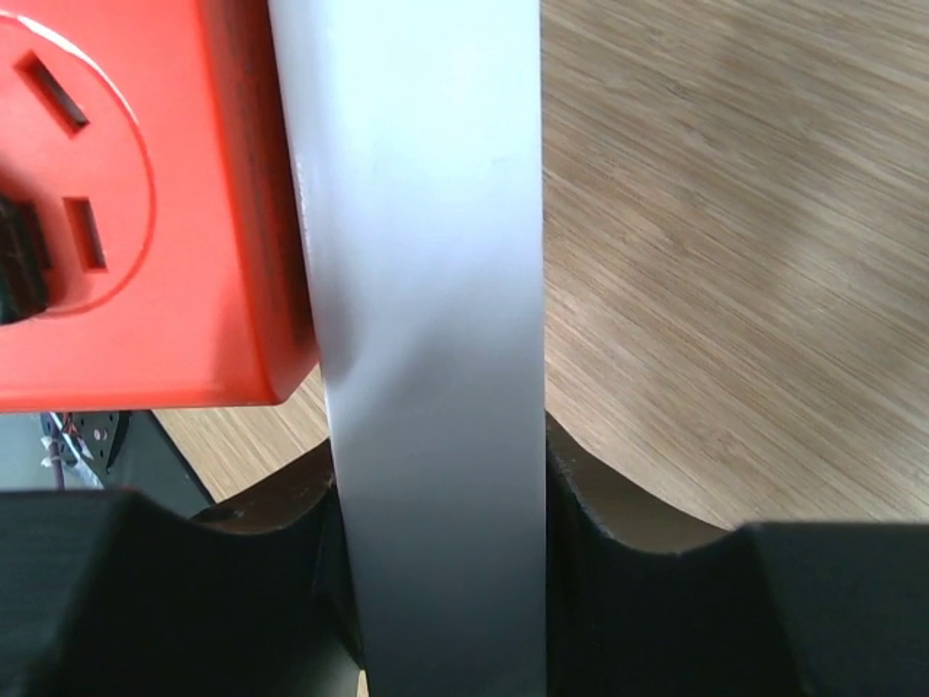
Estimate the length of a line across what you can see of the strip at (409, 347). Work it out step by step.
Actual size ≈ 2.9 cm
Opposite edges: (321, 349), (542, 346)
Size in the image = sqrt((542 - 321)^2 + (349 - 346)^2) = 221 px
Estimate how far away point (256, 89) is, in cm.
6.3
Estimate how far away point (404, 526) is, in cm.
8.3
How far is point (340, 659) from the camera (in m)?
0.085
